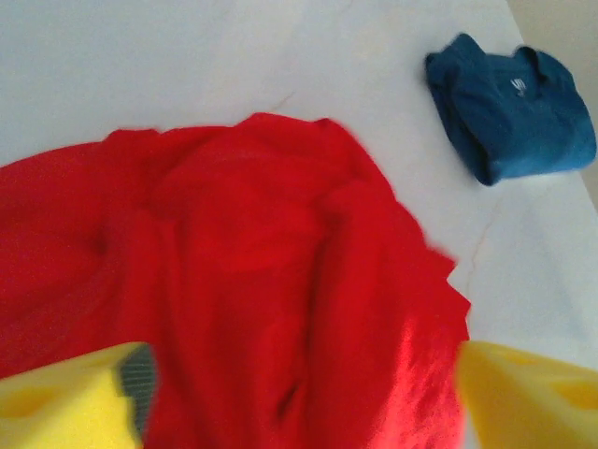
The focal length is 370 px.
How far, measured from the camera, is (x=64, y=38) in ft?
0.810

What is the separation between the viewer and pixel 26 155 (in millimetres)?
222

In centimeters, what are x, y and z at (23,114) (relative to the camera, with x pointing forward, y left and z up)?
(22.6, 17.1, 6.8)

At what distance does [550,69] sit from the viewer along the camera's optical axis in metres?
0.460

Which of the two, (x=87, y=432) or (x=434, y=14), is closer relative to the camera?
(x=87, y=432)

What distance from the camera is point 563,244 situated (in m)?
0.449

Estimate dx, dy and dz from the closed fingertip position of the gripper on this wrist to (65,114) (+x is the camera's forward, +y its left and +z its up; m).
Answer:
(0.143, 0.154, 0.106)

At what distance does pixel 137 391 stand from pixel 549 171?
48.9 cm

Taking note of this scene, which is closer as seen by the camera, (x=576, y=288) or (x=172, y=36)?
(x=172, y=36)

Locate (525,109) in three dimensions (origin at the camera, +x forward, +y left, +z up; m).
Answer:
(0.399, -0.248, 0.125)

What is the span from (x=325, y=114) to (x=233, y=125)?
91mm

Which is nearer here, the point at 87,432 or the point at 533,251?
the point at 87,432

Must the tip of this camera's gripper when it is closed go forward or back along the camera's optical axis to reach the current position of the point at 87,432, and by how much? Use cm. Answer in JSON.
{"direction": "back", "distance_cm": 2.8}

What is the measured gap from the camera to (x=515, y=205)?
42.3 cm

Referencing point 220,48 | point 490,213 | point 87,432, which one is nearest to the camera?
point 87,432

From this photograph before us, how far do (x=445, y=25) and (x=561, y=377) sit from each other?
0.478m

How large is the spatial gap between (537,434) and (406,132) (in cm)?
34.1

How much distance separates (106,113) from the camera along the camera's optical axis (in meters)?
0.248

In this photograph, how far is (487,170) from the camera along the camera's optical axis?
37.7cm

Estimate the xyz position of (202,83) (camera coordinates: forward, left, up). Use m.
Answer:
(0.284, 0.076, 0.109)

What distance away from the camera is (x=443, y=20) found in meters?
0.444

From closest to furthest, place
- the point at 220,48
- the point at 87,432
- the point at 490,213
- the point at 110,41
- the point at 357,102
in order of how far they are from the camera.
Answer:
the point at 87,432 → the point at 110,41 → the point at 220,48 → the point at 357,102 → the point at 490,213

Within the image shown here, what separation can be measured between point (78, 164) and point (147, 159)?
38mm

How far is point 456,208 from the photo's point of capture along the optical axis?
1.240 ft

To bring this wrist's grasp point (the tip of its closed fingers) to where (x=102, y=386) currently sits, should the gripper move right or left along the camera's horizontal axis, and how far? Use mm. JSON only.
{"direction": "left", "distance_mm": 40}

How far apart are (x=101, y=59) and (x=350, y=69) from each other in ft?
0.713

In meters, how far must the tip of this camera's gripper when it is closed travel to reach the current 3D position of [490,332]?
0.332
